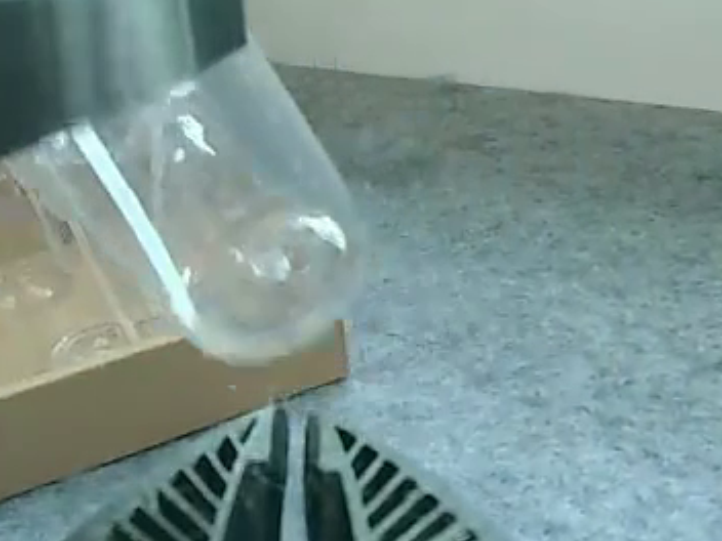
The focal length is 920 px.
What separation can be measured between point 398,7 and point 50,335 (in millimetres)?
255

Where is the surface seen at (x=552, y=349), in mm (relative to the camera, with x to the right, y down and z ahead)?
(65, 27, 313)

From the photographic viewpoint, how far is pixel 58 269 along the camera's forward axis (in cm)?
38.3

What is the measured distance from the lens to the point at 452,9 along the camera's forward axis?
474 mm

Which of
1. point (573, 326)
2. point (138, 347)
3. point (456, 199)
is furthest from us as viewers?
point (456, 199)

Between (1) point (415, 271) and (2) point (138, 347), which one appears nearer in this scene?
(2) point (138, 347)

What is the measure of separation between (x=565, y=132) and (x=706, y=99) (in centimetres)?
6.7

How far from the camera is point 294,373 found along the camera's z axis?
303 millimetres

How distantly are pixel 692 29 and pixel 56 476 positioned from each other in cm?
32.6

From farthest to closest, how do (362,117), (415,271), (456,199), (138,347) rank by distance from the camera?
(362,117) → (456,199) → (415,271) → (138,347)

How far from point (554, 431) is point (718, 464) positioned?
0.153 ft

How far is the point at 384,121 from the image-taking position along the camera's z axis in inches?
18.47

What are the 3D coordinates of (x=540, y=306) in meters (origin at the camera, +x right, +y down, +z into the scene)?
(0.064, 0.013, 0.332)

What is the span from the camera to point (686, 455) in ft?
0.880

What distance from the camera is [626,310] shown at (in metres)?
0.325

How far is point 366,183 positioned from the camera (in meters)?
0.420

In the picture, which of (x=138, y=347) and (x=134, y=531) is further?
(x=138, y=347)

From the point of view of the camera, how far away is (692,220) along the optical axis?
0.363 meters

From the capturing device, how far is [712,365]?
0.297 meters

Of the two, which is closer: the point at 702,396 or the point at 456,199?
the point at 702,396

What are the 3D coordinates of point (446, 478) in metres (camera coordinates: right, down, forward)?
(0.025, 0.061, 0.273)

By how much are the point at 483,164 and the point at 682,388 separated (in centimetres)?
16.2

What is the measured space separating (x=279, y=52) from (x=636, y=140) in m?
0.226
